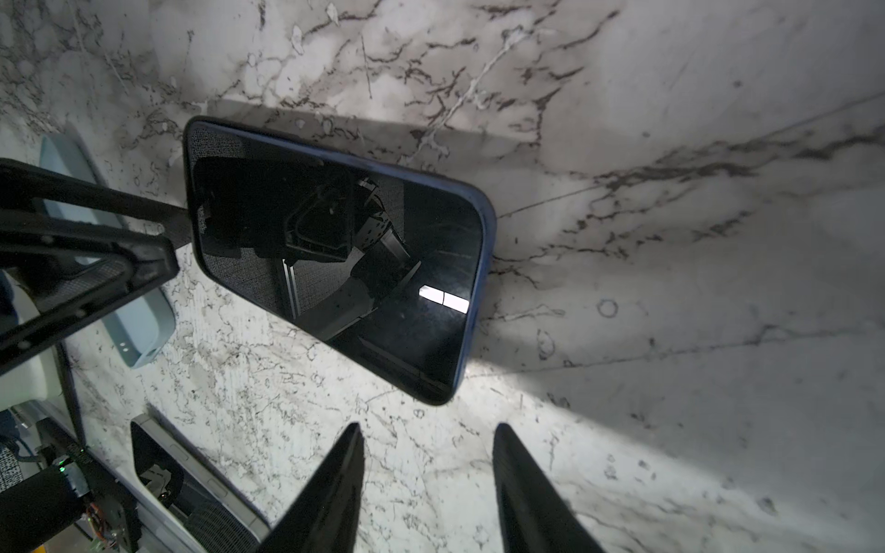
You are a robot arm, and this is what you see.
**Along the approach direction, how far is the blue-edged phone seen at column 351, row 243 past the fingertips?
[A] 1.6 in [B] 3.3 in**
A

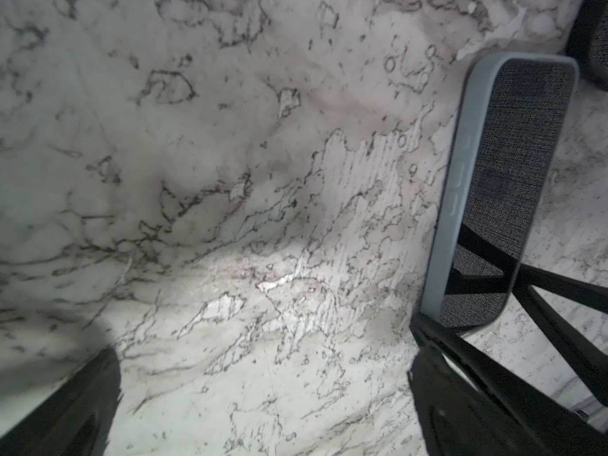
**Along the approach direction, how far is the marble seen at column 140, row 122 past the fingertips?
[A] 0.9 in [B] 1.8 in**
A

